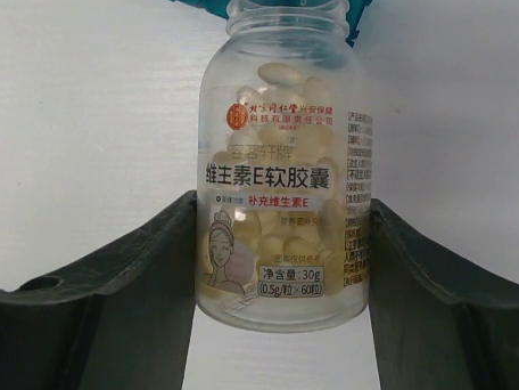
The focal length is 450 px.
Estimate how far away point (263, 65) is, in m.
0.112
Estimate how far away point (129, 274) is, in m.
0.083
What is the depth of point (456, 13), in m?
0.179
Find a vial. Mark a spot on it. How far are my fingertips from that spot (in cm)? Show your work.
Where the fingertips would meet: at (282, 206), depth ≈ 14.9 cm
Vial: at (285, 127), depth ≈ 10.7 cm
Ahead = object depth - fingertip depth = 10.7 - 14.9 = -4.2 cm
Right of the fingertips ≈ 0.1 cm
Down from the fingertips ≈ -2.4 cm
Distance = √(ahead² + right² + down²) = √((-4.2)² + 0.1² + (-2.4)²) = 4.8 cm
